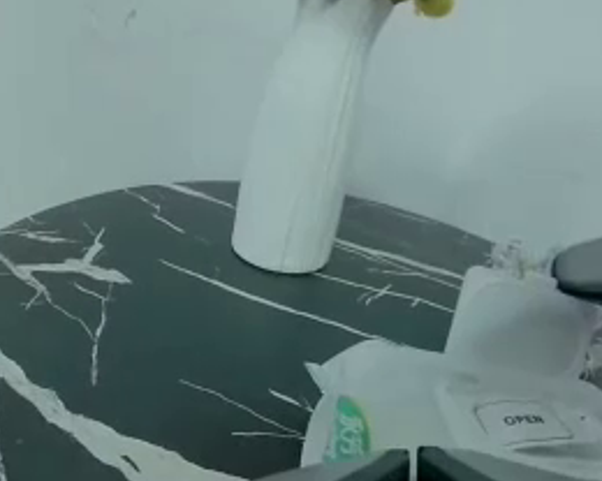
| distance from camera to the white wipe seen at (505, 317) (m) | 0.147 |
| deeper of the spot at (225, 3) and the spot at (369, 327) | spot at (225, 3) |
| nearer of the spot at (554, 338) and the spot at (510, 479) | spot at (510, 479) |
